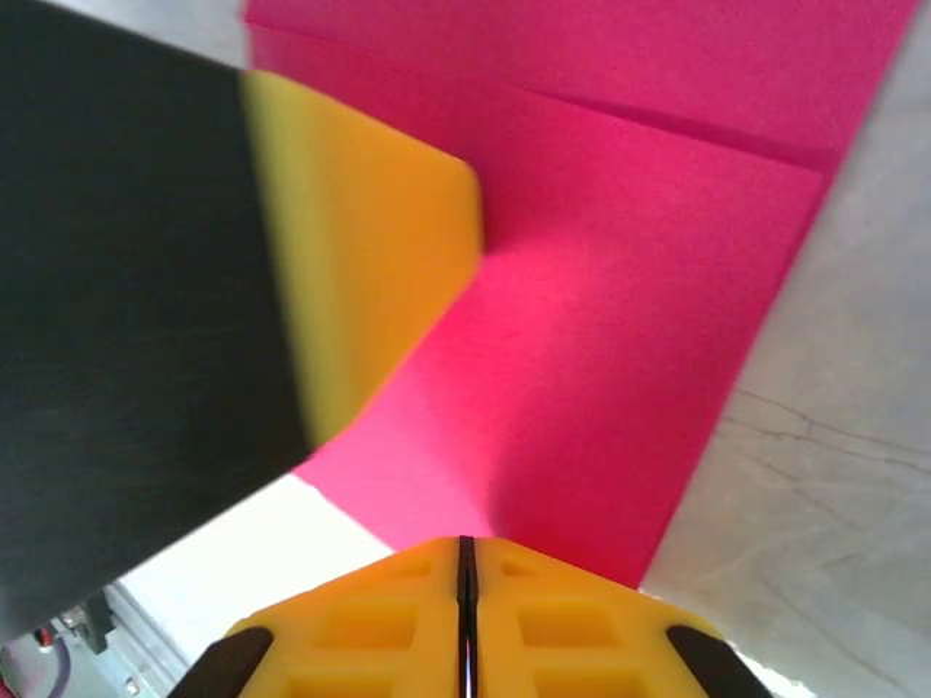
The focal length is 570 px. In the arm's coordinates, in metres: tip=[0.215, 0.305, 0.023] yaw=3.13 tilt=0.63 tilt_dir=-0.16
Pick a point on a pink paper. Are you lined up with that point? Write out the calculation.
Pink paper: at (547, 422)
Spot straight below the gripper: (505, 529)
Offset right in the picture ≈ 0.008 m
Offset up in the picture ≈ 0.023 m
Picture right, in the arm's axes = (cos(yaw), sin(yaw)) = (cos(3.13), sin(3.13)) = (-1.000, 0.012)
Picture up, in the arm's axes = (-sin(yaw), cos(yaw)) = (-0.012, -1.000)
Move = offset right × picture right + offset up × picture up = 0.008 × (-1.000, 0.012) + 0.023 × (-0.012, -1.000) = (-0.008, -0.023) m
Target = tip + move = (0.215, 0.305) + (-0.008, -0.023) = (0.207, 0.282) m
Length of the move = √((-0.008)² + (-0.023)²) = 0.024 m
Lined up (within 0.02 m)? 0.024 ≥ 0.02, so no
